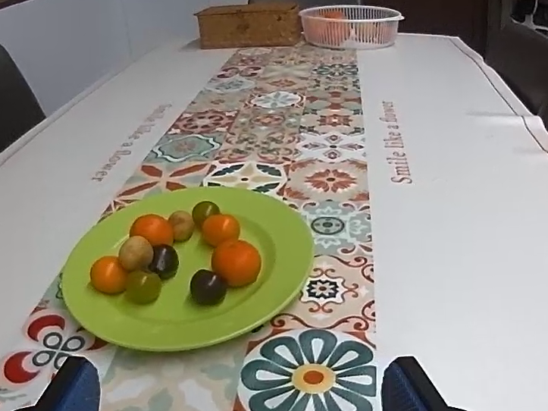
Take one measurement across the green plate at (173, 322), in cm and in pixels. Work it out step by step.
Real size ≈ 21.4 cm
Opposite edges: (63, 294), (312, 243)
Size in the image = √((312 − 63)² + (294 − 243)²) = 254 px
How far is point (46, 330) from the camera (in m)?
0.364
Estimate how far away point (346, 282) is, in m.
0.380
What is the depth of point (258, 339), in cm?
33.9
